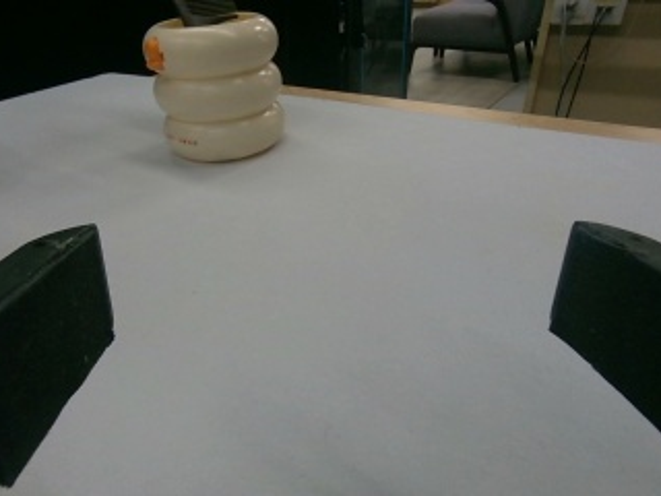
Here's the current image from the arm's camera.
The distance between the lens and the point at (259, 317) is 20.6 cm.
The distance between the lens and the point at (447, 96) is 295.3 cm.
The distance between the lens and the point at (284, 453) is 14.9 cm.
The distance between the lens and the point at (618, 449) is 14.8 cm.
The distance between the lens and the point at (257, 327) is 20.0 cm.
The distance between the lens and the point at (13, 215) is 29.7 cm.
